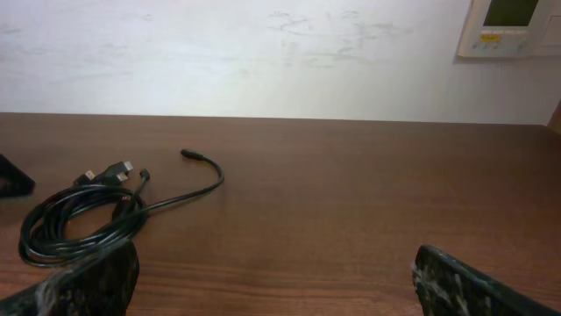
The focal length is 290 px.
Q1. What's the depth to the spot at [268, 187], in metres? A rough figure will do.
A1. 0.41 metres

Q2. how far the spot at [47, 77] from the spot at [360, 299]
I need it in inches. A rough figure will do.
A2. 29 inches

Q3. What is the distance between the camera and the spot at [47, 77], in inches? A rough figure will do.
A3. 24 inches

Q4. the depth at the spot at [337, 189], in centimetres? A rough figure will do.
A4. 41 centimetres

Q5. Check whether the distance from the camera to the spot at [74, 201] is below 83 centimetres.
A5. Yes

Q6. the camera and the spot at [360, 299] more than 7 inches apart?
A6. Yes

